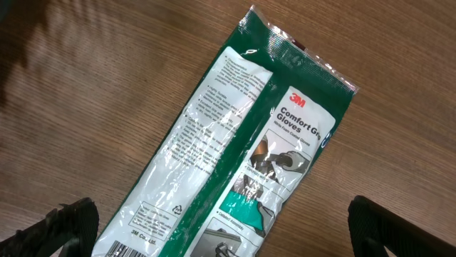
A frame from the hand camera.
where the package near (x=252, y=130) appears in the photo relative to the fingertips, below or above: above
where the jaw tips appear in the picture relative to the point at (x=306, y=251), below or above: above
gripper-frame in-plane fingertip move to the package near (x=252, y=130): right 2 cm, down 3 cm
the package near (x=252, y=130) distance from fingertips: 13 cm
